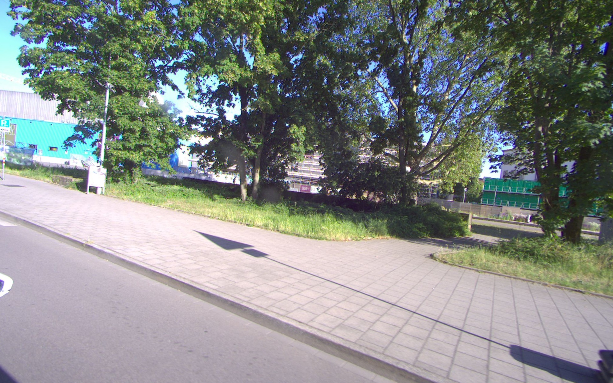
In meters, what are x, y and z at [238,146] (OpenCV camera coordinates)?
(-3.59, -2.66, 16.20)

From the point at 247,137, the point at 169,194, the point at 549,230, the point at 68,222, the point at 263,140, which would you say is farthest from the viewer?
the point at 247,137

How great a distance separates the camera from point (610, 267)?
878cm

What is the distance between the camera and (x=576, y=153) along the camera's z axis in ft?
37.8

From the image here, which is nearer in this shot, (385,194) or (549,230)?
(549,230)

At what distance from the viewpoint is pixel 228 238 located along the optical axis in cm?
806

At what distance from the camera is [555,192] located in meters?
9.33

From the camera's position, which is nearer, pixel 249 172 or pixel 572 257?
pixel 572 257

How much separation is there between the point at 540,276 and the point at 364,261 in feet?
13.6

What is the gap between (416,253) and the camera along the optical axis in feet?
28.9

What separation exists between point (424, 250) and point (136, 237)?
25.3 ft

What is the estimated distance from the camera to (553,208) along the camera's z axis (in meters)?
10.4

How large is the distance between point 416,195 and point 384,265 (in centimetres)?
955

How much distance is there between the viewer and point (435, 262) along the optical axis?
7.90m

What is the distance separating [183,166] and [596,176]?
65626mm

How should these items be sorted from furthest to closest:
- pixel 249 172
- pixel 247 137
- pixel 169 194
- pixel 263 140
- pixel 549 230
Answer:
pixel 247 137
pixel 249 172
pixel 169 194
pixel 263 140
pixel 549 230

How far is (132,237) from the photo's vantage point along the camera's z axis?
6858 mm

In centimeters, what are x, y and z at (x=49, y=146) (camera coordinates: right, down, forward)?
(-5146, -1024, 6275)

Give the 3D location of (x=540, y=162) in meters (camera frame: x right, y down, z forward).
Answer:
(7.50, -1.15, 10.14)

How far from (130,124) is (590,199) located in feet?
56.3

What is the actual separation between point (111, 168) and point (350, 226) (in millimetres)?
12851

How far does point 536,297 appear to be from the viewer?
5.69 metres

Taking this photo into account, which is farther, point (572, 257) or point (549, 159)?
point (549, 159)
